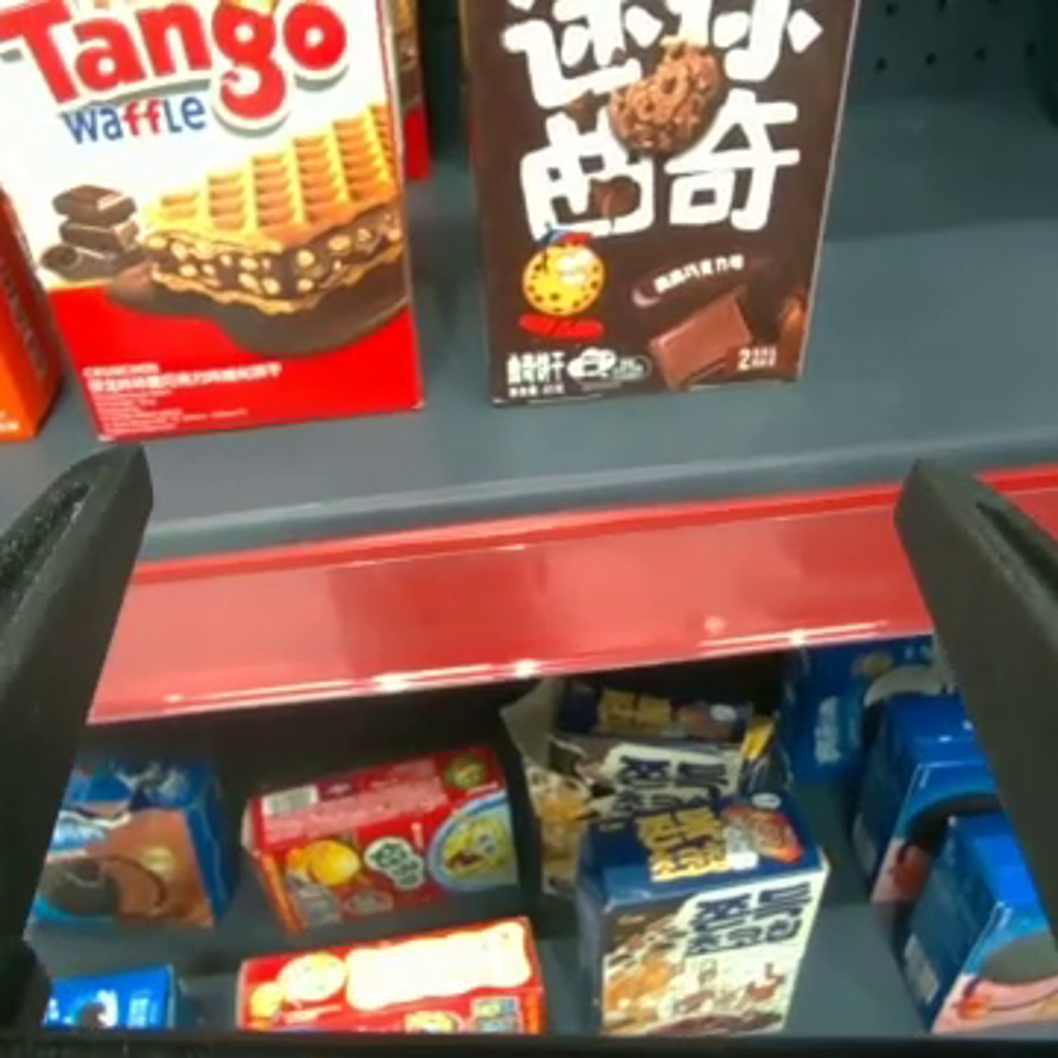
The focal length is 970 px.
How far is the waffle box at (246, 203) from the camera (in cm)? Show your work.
Actual size ≈ 9.7 cm
Opposite edges: (23, 220), (404, 192)
Apparent size = √((404 − 23)² + (220 − 192)²) = 382 px
Distance from the camera = focal length × actual size ÷ apparent size = 970 × 9.7 ÷ 382 = 24.6 cm
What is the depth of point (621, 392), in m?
0.281
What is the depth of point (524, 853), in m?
0.628
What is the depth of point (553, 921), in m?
0.602
